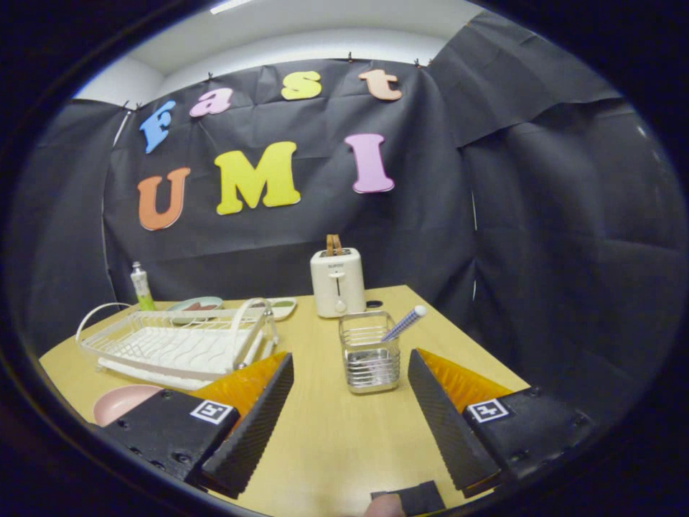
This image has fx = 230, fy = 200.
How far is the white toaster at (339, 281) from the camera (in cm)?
53.4
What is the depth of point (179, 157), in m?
0.689
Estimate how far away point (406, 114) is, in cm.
77.9
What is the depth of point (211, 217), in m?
0.761
